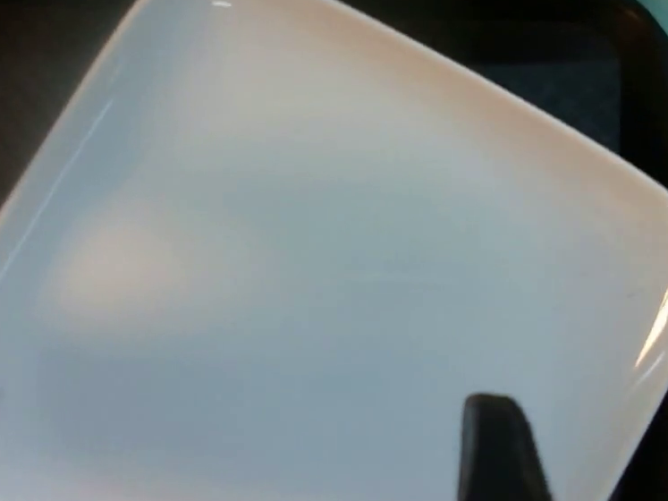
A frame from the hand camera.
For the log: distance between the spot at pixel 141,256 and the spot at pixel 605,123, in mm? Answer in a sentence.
The vector from the spot at pixel 141,256 to the spot at pixel 605,123 has a length of 204 mm.
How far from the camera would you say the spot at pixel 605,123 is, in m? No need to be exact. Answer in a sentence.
The spot at pixel 605,123 is at a depth of 0.34 m.
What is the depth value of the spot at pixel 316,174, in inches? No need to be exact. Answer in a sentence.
From where the picture was taken, the spot at pixel 316,174 is about 14 in away.
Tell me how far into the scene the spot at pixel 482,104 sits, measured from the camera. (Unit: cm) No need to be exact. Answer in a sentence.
The spot at pixel 482,104 appears at a camera distance of 34 cm.
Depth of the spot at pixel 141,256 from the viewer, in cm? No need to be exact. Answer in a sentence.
The z-distance from the camera to the spot at pixel 141,256 is 34 cm.
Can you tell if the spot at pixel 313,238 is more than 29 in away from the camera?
no
